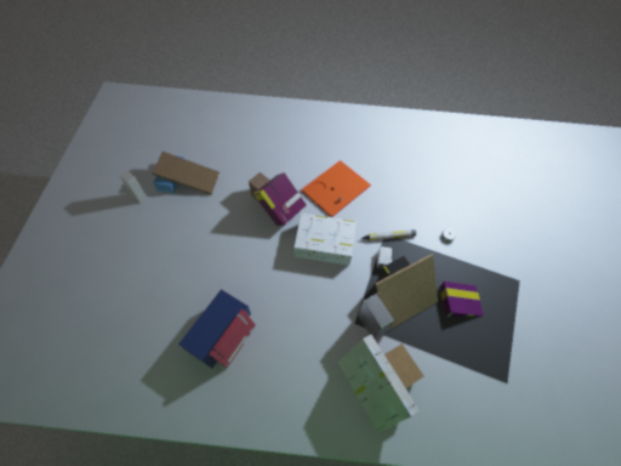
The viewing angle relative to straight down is 30°.
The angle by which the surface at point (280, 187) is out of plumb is 51°.
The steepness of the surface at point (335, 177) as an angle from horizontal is 0°.
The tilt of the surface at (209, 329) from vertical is 90°.
